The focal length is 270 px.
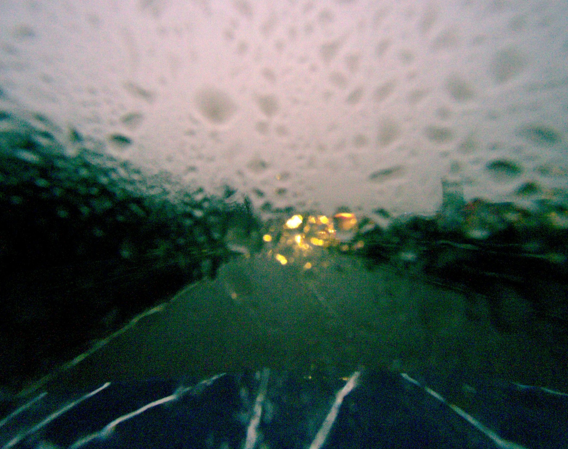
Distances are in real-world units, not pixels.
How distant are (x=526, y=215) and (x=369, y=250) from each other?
65.9 metres

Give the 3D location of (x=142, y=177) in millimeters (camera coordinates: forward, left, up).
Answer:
(59398, 32269, 10591)

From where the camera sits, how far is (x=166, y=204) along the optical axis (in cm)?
6242

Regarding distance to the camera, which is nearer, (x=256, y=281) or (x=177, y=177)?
(x=256, y=281)

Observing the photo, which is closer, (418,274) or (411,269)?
(418,274)

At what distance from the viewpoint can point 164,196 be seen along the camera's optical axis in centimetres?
6092

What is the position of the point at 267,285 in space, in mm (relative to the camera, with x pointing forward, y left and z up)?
(8855, 583, -2055)

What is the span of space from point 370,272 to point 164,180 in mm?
64455

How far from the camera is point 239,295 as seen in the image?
295 inches

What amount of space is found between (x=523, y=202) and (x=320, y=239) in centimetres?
5086

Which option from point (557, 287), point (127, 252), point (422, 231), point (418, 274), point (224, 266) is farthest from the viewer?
point (422, 231)

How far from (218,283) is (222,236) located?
5979 centimetres

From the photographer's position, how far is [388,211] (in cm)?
319

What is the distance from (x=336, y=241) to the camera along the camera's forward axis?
2786cm

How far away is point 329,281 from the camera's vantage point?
9554 mm

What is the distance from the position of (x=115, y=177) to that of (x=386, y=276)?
51.2 m

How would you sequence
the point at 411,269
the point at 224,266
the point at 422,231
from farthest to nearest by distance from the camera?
1. the point at 422,231
2. the point at 224,266
3. the point at 411,269

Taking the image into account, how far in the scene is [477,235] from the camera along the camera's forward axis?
108 ft

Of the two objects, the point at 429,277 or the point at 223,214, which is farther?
the point at 223,214

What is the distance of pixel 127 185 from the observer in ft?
182

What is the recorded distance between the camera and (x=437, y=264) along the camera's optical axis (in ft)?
31.7

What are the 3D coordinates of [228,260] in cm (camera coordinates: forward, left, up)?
(1775, 377, -244)

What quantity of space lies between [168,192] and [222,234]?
16308 mm
